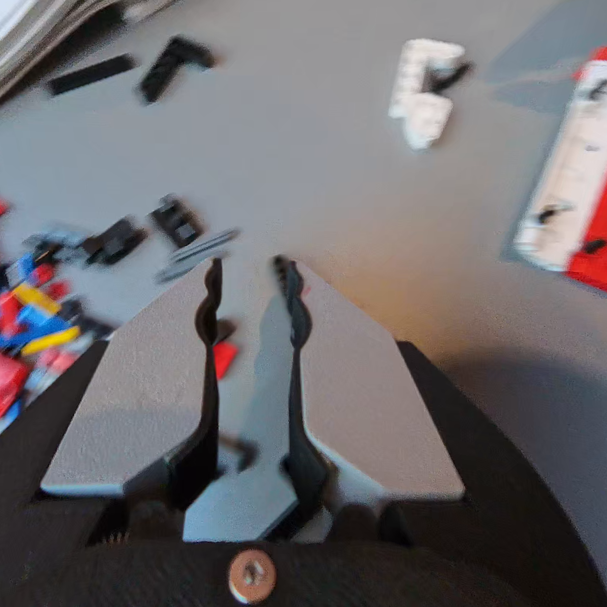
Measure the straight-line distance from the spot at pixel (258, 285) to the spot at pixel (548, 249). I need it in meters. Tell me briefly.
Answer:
0.128 m or so.
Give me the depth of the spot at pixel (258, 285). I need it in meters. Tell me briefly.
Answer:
Maybe 0.182 m.
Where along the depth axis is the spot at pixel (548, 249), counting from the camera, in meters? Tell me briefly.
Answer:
The depth is 0.187 m.
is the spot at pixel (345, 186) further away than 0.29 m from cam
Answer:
No
